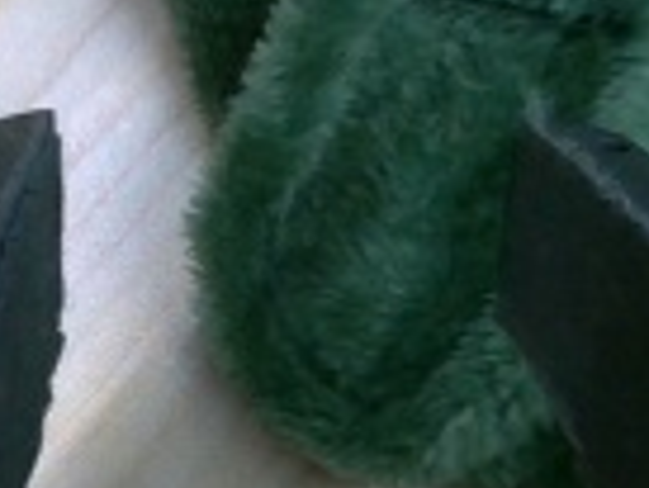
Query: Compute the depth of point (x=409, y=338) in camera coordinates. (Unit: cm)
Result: about 14.0 cm
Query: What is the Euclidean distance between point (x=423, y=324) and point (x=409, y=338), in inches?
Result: about 0.1 in
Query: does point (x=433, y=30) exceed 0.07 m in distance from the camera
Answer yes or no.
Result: yes
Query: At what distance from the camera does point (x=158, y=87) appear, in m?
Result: about 0.155 m
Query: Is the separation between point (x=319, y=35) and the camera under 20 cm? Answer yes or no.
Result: yes
